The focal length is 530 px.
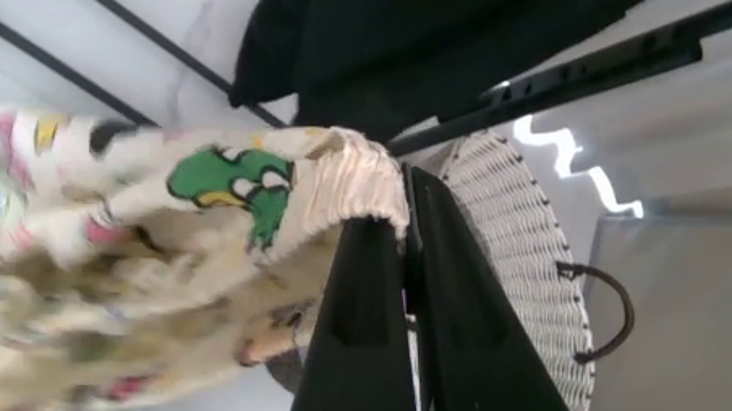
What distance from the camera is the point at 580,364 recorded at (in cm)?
77.9

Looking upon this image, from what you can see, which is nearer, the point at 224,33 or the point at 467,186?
the point at 467,186

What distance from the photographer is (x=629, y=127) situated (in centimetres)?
139.7

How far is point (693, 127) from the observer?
129.1 centimetres

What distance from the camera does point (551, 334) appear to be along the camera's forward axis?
82.3 cm

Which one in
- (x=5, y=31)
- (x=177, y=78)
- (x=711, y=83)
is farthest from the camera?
(x=711, y=83)

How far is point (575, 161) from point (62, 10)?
131.5cm

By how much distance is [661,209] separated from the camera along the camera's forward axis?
1492mm

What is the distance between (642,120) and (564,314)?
791 mm

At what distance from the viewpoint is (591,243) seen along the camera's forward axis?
155.0 cm

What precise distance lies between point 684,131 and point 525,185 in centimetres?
80.2

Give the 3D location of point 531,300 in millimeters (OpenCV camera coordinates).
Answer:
(264, 151, 846)

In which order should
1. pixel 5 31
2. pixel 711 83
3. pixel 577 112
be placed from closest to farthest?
pixel 5 31, pixel 711 83, pixel 577 112

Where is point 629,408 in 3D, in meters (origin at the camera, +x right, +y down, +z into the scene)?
(0.635, 0.490, 1.279)

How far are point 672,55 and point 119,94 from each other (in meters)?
0.806

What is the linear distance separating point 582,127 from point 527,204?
81.1 cm

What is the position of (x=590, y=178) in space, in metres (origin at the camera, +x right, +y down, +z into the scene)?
(0.665, -0.080, 1.569)

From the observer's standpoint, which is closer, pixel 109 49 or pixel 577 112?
pixel 109 49

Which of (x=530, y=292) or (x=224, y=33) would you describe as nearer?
(x=530, y=292)

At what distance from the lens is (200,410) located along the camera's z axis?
2.961 feet

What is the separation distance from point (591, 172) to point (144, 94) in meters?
1.253

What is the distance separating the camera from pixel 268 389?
3.191ft

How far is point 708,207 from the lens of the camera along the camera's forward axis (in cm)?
141.7
